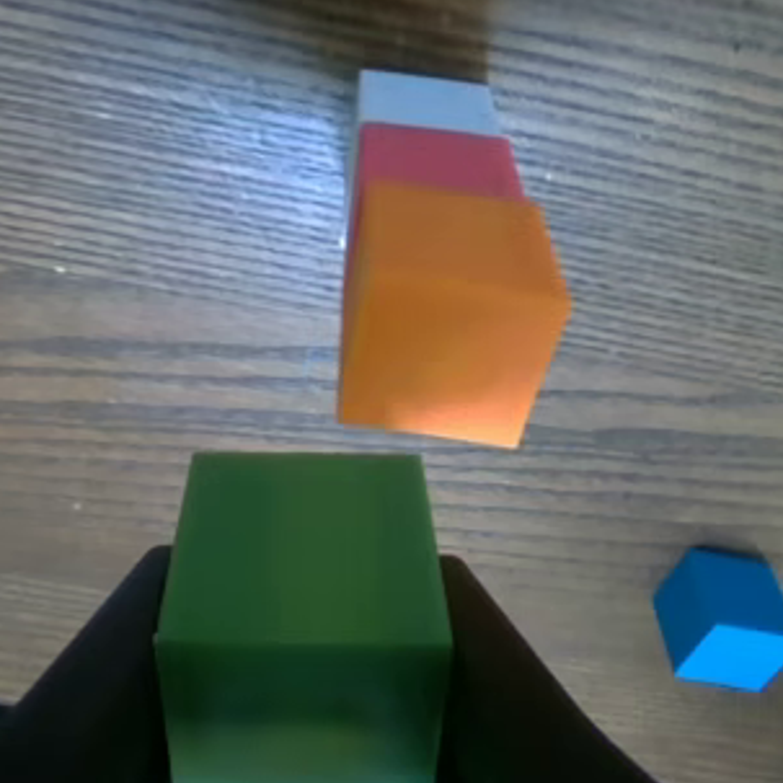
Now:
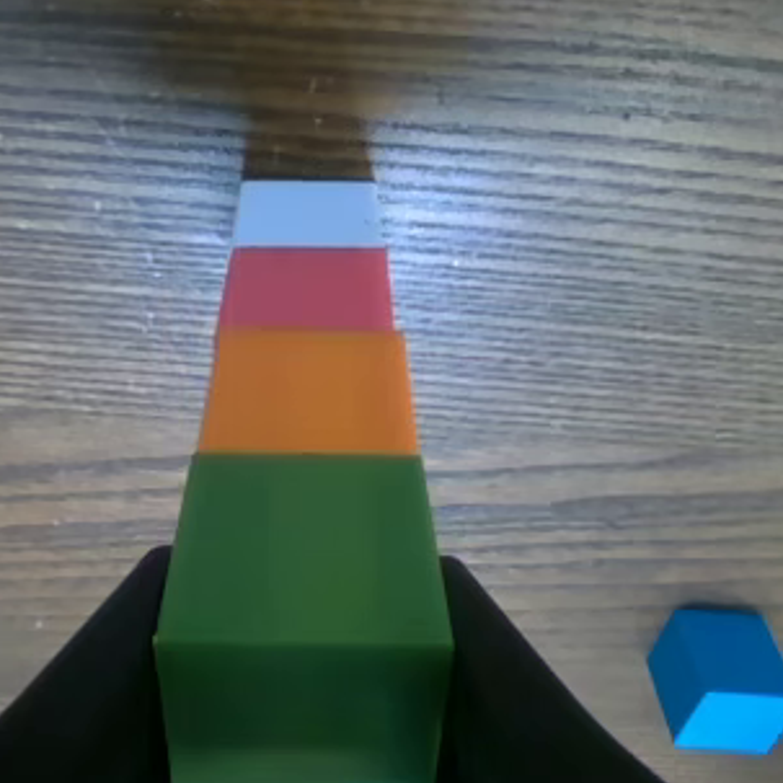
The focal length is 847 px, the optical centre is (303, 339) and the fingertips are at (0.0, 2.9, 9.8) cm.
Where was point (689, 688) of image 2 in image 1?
[693, 628]
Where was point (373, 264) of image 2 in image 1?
[502, 157]
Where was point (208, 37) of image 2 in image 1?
out of view
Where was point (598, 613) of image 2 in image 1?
[616, 546]
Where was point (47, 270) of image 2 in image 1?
[155, 140]
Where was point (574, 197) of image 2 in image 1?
[673, 123]
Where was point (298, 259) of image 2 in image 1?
[431, 141]
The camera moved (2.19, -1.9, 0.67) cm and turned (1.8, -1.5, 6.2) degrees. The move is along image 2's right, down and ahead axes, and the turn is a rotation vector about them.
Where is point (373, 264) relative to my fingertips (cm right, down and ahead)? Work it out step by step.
Match in image 1: (502, 157)
Lens distortion: small
With the camera's turn undone = (502, 157) rotated by (-1.8, 1.5, -6.2) degrees = (505, 162)
Disparity in x = 505 - 373 = 132 px
Pixels from centre = 505 - 303 = 202 px
Depth = (focal length * move right - pixels from centre * move ahead) / disparity = (847 * 2.19 - 202 * 0.67) / 132 = (1854.93 - 135.34) / 132 = 1719.59 / 132 = 13.0 cm
Right of the camera = (x - centre x) * depth / focal length = (373 - 303) * 13.0 / 847 = 1.1 cm
Down from the camera = (y - centre y) * depth / focal length = (264 - 339) * 13.0 / 847 = -1.2 cm
Offset = (right, down, depth) - fingertips = (1.1, -1.2, 13.0) - (0.0, 2.9, 9.8) = (1.1, -4.1, 3.2) cm
Between the fingers? no
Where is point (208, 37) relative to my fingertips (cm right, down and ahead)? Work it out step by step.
Match in image 1: out of view, so can't triangulate
Estimated depth ≈ 14.6 cm
Right of the camera = (x - centre x) * depth / focal length = (208 - 303) * 14.6 / 847 = -1.6 cm
Down from the camera = (y - centre y) * depth / focal length = (37 - 339) * 14.6 / 847 = -5.2 cm
Offset = (right, down, depth) - fingertips = (-1.6, -5.2, 14.6) - (0.0, 2.9, 9.8) = (-1.6, -8.1, 4.8) cm
Between the fingers? no
